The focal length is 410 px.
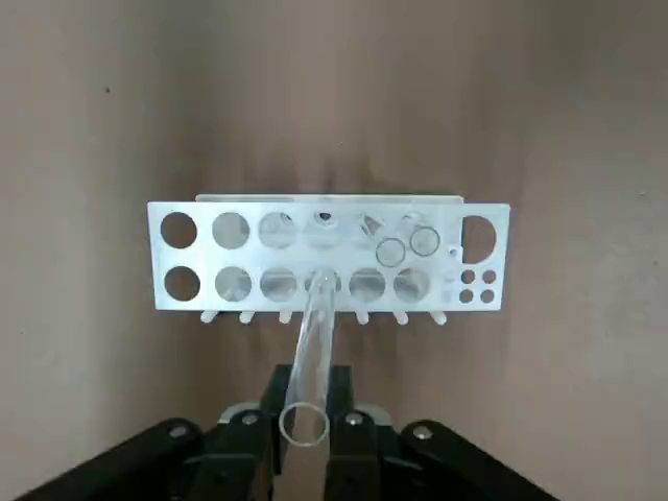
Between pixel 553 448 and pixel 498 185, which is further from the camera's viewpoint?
pixel 553 448

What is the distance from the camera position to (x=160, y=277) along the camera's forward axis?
25.4 cm

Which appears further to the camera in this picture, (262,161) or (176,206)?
(262,161)

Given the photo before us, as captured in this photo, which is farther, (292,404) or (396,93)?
(396,93)

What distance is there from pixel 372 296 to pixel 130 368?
252mm

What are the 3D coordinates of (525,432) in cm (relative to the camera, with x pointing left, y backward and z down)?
(-18.2, -38.6, 17.0)

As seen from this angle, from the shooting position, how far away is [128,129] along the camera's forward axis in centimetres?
32.9

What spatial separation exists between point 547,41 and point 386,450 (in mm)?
342

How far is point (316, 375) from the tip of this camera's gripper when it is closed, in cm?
1.8

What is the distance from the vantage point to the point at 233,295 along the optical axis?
259 mm

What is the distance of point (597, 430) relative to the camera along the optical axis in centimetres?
38.7

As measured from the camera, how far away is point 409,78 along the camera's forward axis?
322mm

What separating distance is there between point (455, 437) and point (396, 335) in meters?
0.27

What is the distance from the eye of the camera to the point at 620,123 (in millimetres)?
329

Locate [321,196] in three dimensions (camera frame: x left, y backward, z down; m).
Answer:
(0.012, -0.338, -0.050)

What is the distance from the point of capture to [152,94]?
0.32 m

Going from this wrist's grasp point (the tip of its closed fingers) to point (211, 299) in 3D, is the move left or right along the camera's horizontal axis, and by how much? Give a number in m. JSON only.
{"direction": "left", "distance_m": 0.071}

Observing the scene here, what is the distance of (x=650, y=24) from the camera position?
12.37 inches

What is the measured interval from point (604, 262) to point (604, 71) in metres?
0.16

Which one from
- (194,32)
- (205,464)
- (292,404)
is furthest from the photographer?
(194,32)

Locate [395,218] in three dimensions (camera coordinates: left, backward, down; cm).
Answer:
(-3.6, -24.7, -2.3)

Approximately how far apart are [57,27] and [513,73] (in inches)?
14.16

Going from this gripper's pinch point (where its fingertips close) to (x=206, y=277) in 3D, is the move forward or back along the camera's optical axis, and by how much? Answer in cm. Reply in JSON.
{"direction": "forward", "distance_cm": 9.8}

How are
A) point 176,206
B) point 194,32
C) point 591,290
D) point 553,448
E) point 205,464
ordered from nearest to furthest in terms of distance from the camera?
1. point 205,464
2. point 176,206
3. point 194,32
4. point 591,290
5. point 553,448

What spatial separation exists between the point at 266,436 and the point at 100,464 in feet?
0.13

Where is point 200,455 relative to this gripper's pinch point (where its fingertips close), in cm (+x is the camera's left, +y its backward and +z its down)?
(2.5, 5.6, -0.1)

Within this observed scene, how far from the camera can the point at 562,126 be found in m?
0.33
